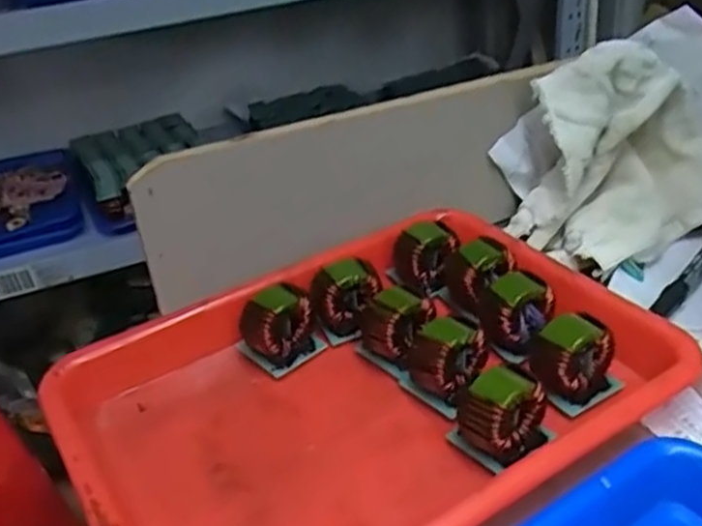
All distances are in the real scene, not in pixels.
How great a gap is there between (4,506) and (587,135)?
70.5 cm

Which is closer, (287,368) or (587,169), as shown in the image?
(287,368)

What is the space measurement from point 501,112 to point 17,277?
915 mm

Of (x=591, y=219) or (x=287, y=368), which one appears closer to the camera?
(x=287, y=368)

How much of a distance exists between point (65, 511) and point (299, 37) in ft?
2.758

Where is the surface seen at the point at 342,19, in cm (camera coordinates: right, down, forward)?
(-1.4, -42.7, 126.2)

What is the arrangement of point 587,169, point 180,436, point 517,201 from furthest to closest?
point 517,201
point 587,169
point 180,436

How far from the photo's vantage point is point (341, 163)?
1.790 feet

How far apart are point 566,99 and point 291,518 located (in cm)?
35.5

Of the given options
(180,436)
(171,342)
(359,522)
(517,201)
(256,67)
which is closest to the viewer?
(359,522)

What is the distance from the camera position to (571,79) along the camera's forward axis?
532mm

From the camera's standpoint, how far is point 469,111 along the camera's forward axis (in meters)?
0.554

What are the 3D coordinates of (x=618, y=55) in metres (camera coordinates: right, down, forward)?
(0.198, -0.154, 0.530)

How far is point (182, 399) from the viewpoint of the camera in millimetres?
478

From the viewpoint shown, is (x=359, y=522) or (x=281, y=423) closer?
(x=359, y=522)

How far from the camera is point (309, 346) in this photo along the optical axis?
50.0 cm

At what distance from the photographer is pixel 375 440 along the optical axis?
432 mm

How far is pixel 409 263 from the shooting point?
1.758 ft

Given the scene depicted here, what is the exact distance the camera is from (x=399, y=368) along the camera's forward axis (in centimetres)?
47.8

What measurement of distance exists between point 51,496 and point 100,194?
0.538 metres

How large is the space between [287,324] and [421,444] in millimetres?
120

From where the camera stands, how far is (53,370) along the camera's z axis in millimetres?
455

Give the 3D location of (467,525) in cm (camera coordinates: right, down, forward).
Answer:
(5.5, 12.4, 33.9)
